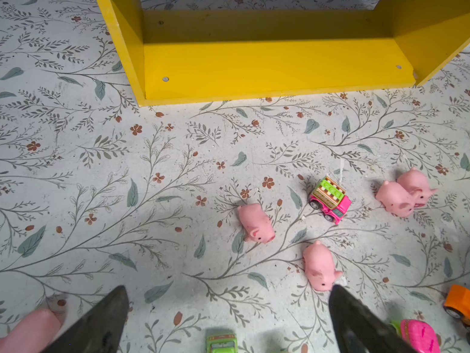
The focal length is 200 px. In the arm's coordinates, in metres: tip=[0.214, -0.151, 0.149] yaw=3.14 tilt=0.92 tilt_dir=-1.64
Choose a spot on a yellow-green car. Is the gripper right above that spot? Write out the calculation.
Yellow-green car: pixel (221, 346)
Spot straight below the gripper: (215, 291)
Offset right in the image ~ 0.006 m
Offset up in the image ~ -0.041 m
Image right, in the arm's axes = (cos(yaw), sin(yaw)) = (cos(3.14), sin(3.14)) = (-1.000, 0.002)
Image up, in the arm's axes = (-sin(yaw), cos(yaw)) = (-0.002, -1.000)
Move = offset right * image right + offset up * image up = 0.006 * (-1.000, 0.002) + (-0.041) * (-0.002, -1.000) = (-0.006, 0.041) m
New position = tip + move = (0.214, -0.151) + (-0.006, 0.041) = (0.208, -0.110) m
Distance to move = sqrt((-0.006)**2 + 0.041**2) = 0.041 m
Lined up (within 0.02 m)? 0.041 >= 0.02, so no
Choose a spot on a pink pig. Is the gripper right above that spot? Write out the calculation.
Pink pig: pixel (320, 266)
Spot straight below the gripper: (215, 291)
Offset right in the image ~ 0.111 m
Offset up in the image ~ 0.021 m
Image right, in the arm's axes = (cos(yaw), sin(yaw)) = (cos(3.14), sin(3.14)) = (-1.000, 0.002)
Image up, in the arm's axes = (-sin(yaw), cos(yaw)) = (-0.002, -1.000)
Move = offset right * image right + offset up * image up = 0.111 * (-1.000, 0.002) + 0.021 * (-0.002, -1.000) = (-0.111, -0.021) m
New position = tip + move = (0.214, -0.151) + (-0.111, -0.021) = (0.103, -0.172) m
Distance to move = sqrt((-0.111)**2 + (-0.021)**2) = 0.113 m
Lined up (within 0.02 m)? 0.113 >= 0.02, so no
